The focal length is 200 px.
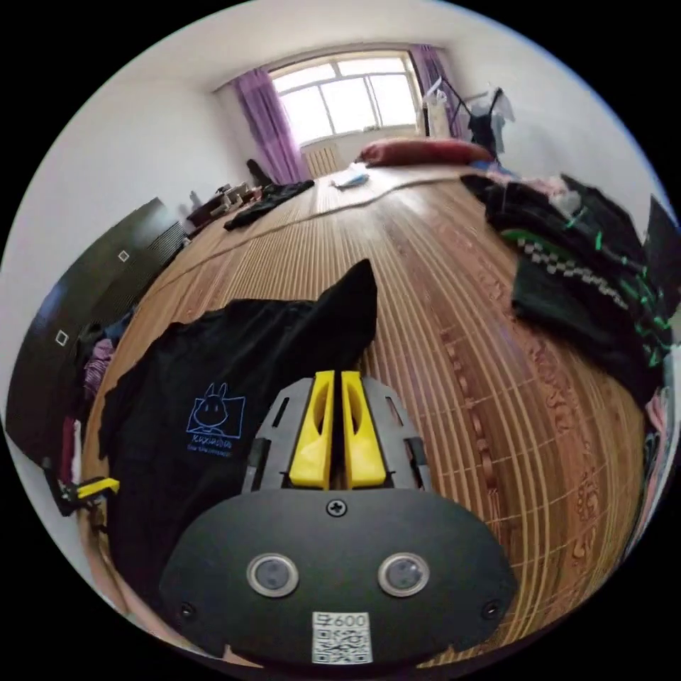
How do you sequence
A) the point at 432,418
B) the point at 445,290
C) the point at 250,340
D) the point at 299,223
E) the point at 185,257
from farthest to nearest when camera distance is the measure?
the point at 185,257, the point at 299,223, the point at 250,340, the point at 445,290, the point at 432,418

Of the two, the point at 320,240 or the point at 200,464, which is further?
the point at 320,240

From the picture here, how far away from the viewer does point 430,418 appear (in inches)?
7.93

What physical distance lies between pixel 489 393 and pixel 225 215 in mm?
2417

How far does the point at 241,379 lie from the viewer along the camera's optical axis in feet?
1.021

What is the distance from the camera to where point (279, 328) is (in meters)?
0.345

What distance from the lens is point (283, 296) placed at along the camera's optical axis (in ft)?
1.311

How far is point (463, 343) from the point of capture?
0.737ft

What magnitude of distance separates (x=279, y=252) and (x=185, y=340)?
1.159ft

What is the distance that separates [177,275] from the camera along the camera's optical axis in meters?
0.816

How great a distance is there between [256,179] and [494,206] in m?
4.805

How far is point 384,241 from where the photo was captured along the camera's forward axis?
1.372ft

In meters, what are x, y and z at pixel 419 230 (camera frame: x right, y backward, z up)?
(0.174, -0.381, 0.262)

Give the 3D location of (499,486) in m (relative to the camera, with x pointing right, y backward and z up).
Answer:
(0.159, -0.135, -0.138)

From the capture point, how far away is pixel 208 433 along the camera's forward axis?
0.266 meters

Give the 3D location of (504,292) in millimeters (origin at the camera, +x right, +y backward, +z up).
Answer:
(239, -229, 82)

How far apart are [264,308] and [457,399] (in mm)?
367

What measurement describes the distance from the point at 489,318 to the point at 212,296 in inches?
25.55

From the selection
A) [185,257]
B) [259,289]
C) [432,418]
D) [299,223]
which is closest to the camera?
[432,418]

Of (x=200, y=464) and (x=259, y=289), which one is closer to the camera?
(x=200, y=464)

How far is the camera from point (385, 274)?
352 millimetres

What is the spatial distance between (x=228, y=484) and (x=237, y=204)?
2.733m

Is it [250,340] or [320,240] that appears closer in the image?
[250,340]
